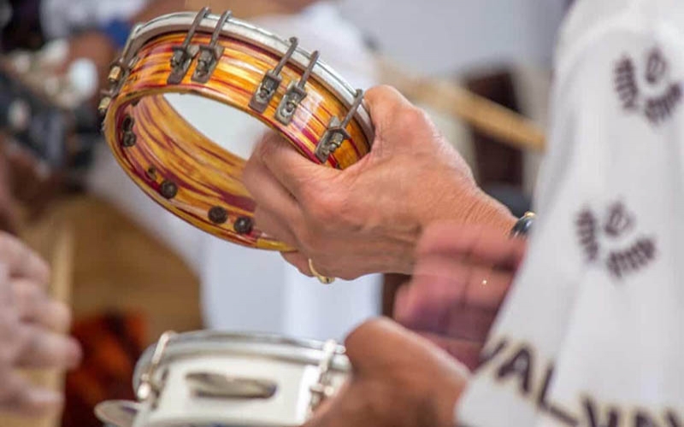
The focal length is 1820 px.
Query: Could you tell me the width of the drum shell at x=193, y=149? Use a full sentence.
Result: The drum shell at x=193, y=149 is approximately 0.15m in width.
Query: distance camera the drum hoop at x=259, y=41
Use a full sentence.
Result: The drum hoop at x=259, y=41 is at a depth of 1.00m.
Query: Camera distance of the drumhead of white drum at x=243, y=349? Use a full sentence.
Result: The z-distance from the camera to the drumhead of white drum at x=243, y=349 is 1.19m.
